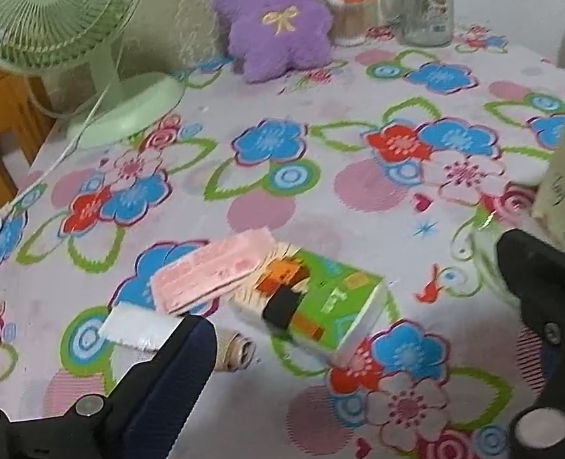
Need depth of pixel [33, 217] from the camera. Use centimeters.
38.4 cm
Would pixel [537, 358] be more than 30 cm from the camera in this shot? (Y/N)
N
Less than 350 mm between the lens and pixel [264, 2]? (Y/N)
N
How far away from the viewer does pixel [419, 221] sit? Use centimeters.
27.6 cm
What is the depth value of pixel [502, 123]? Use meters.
0.345 m
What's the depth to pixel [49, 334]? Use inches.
10.5 in
